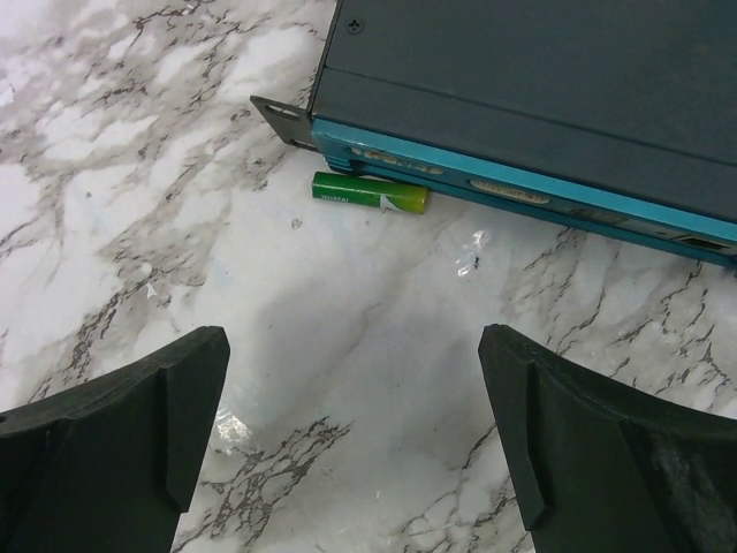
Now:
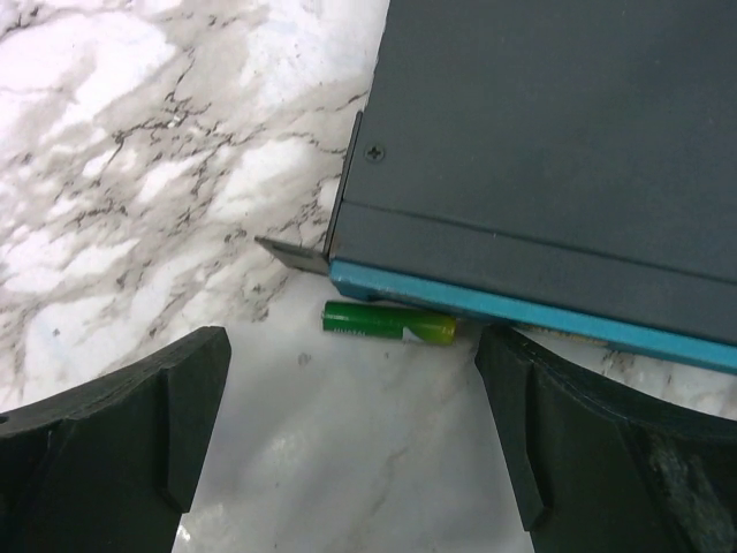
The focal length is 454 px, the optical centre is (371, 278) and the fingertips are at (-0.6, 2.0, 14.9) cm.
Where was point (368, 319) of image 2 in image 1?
[351, 188]
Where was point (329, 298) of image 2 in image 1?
[319, 170]
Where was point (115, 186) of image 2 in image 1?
[136, 68]
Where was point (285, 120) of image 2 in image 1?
[287, 10]
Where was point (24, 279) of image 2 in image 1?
[61, 148]
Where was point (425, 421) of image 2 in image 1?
[397, 280]
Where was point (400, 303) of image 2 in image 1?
[380, 175]
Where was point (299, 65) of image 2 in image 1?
out of view
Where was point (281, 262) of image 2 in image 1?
[279, 136]
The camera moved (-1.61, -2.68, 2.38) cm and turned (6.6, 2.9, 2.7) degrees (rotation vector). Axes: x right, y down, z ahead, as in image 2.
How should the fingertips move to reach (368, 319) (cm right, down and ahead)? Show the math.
Match in image 1: (351, 188)
Lens distortion: small
Corrected for the turn = (351, 188) rotated by (-6.6, -2.9, -2.7) degrees = (325, 243)
Disparity in y = 243 - 319 = -76 px
Pixels from centre = 243 - 278 = -35 px
Depth = (focal length × move down - pixels from centre × move ahead) / disparity = (454 × (-2.68) - (-35) × 2.38) / (-76) = (-1216.72 - (-83.3)) / (-76) = -1133.42 / (-76) = 14.9 cm
Right of the camera = (x - centre x) × depth / focal length = (368 - 371) × 14.9 / 454 = -0.1 cm
Down from the camera = (y - centre y) × depth / focal length = (319 - 278) × 14.9 / 454 = 1.3 cm
From the fingertips = (right, down, depth) - fingertips = (-0.1, 1.3, 14.9) - (-0.6, 2.0, 14.9) = (0.5, -0.7, 0.0) cm
Would the fingertips close on that exact spot? maybe
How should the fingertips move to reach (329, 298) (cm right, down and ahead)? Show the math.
Match in image 1: (319, 170)
Lens distortion: small
Corrected for the turn = (319, 170) rotated by (-6.6, -2.9, -2.7) degrees = (293, 226)
Disparity in y = 226 - 298 = -72 px
Pixels from centre = 226 - 278 = -52 px
Depth = (focal length × move down - pixels from centre × move ahead) / disparity = (454 × (-2.68) - (-52) × 2.38) / (-72) = (-1216.72 - (-123.76)) / (-72) = -1092.96 / (-72) = 15.2 cm
Right of the camera = (x - centre x) × depth / focal length = (329 - 371) × 15.2 / 454 = -1.4 cm
Down from the camera = (y - centre y) × depth / focal length = (298 - 278) × 15.2 / 454 = 0.7 cm
From the fingertips = (right, down, depth) - fingertips = (-1.4, 0.7, 15.2) - (-0.6, 2.0, 14.9) = (-0.8, -1.3, 0.3) cm
Would the fingertips close on that exact spot? maybe
